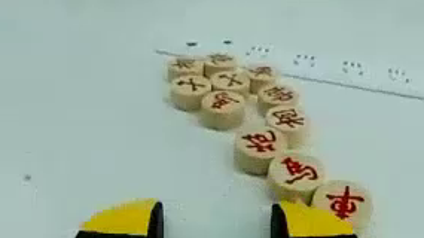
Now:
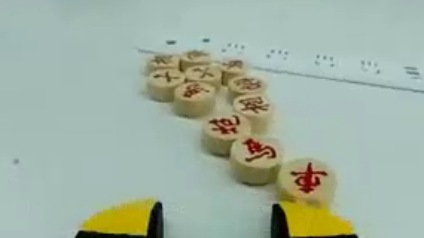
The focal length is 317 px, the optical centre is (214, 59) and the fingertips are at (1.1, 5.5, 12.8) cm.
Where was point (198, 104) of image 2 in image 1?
[229, 116]
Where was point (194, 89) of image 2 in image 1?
[223, 100]
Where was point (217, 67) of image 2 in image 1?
[245, 74]
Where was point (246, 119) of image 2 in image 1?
[282, 134]
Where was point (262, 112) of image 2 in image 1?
[297, 126]
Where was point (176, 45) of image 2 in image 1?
[197, 47]
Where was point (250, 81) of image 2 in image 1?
[281, 90]
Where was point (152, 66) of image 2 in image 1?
[174, 70]
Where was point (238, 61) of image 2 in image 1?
[266, 68]
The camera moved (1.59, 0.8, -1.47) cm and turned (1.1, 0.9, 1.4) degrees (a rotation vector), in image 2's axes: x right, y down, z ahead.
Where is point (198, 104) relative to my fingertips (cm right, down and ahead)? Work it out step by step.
In image 1: (229, 116)
Lens distortion: small
Without the rotation = (229, 116) rotated by (-1.1, -0.9, -1.4) degrees = (226, 122)
Disparity in x = 226 - 198 = 28 px
Pixels from centre = 226 - 214 = 12 px
Depth = (focal length × move right - pixels from centre × move ahead) / disparity = (317 × 1.59 - 12 × (-1.47)) / 28 = (504.03 - (-17.64)) / 28 = 521.67 / 28 = 18.6 cm
Right of the camera = (x - centre x) × depth / focal length = (198 - 214) × 18.6 / 317 = -0.9 cm
Down from the camera = (y - centre y) × depth / focal length = (104 - 59) × 18.6 / 317 = 2.6 cm
Offset = (right, down, depth) - fingertips = (-0.9, 2.6, 18.6) - (1.1, 5.5, 12.8) = (-2.0, -2.9, 5.8) cm
Between the fingers? no
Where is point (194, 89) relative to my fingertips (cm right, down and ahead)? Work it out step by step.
In image 1: (223, 100)
Lens distortion: small
Without the rotation = (223, 100) rotated by (-1.1, -0.9, -1.4) degrees = (219, 106)
Disparity in x = 219 - 194 = 25 px
Pixels from centre = 219 - 214 = 5 px
Depth = (focal length × move right - pixels from centre × move ahead) / disparity = (317 × 1.59 - 5 × (-1.47)) / 25 = (504.03 - (-7.35)) / 25 = 511.38 / 25 = 20.5 cm
Right of the camera = (x - centre x) × depth / focal length = (194 - 214) × 20.5 / 317 = -1.3 cm
Down from the camera = (y - centre y) × depth / focal length = (89 - 59) × 20.5 / 317 = 1.9 cm
Offset = (right, down, depth) - fingertips = (-1.3, 1.9, 20.5) - (1.1, 5.5, 12.8) = (-2.4, -3.6, 7.7) cm
Between the fingers? no
